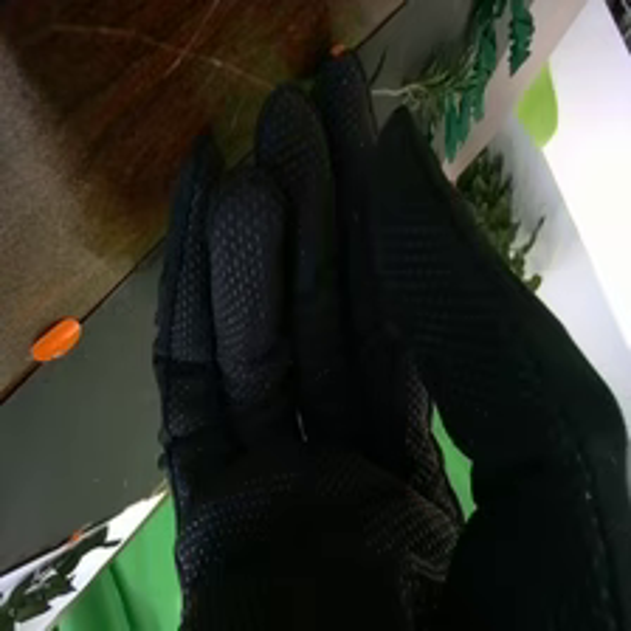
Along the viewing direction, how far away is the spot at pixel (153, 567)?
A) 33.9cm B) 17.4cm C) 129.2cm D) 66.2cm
C) 129.2cm
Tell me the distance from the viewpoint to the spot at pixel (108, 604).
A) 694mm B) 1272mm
B) 1272mm
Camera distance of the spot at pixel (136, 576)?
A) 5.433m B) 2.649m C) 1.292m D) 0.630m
C) 1.292m
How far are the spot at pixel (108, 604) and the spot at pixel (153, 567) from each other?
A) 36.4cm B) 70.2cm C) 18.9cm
C) 18.9cm
